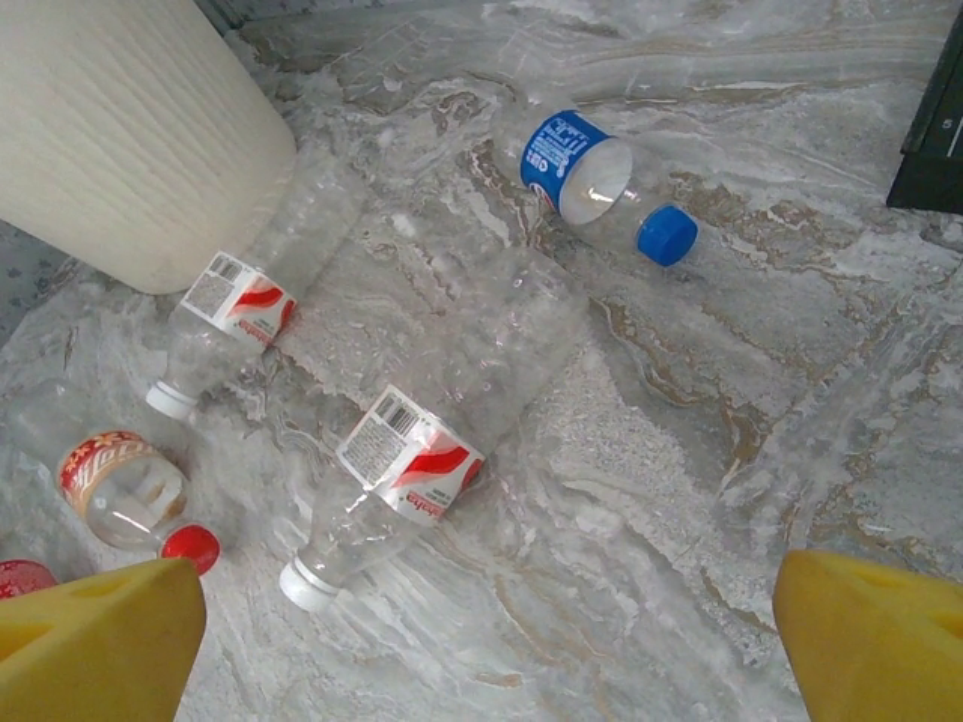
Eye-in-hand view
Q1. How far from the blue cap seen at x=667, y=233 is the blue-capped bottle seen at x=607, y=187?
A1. 4.6 centimetres

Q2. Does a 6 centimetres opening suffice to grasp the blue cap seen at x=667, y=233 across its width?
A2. yes

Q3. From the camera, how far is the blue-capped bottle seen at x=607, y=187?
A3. 33.5 centimetres

